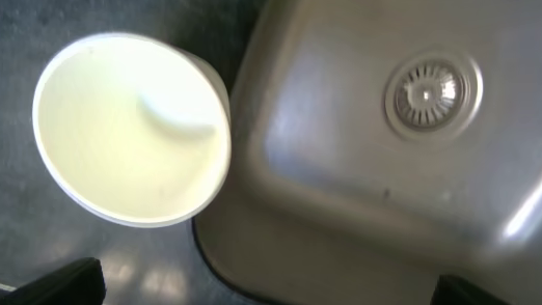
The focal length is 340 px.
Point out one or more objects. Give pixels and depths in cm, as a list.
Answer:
- drain [433,89]: 21.6 cm

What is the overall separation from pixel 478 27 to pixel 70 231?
0.972ft

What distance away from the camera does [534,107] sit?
22.3 cm

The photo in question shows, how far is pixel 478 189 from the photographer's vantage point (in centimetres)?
23.9

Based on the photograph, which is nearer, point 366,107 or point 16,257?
point 366,107

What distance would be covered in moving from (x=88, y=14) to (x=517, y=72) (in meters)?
0.260

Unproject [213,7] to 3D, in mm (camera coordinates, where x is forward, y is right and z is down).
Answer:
(193, -32, -81)

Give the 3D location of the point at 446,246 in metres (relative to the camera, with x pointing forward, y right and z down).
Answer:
(0.252, 0.132, 0.071)

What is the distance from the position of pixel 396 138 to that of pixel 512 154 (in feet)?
0.274

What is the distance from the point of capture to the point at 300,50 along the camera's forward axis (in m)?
0.206

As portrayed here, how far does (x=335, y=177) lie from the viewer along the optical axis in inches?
9.11

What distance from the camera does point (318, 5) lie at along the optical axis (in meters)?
0.199

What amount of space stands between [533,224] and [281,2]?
0.239 meters

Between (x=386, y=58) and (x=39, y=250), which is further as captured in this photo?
(x=39, y=250)

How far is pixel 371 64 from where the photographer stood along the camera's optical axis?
0.688 feet

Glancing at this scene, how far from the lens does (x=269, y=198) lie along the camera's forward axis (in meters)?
0.232

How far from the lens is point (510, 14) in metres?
0.205

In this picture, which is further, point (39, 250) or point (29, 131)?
point (39, 250)
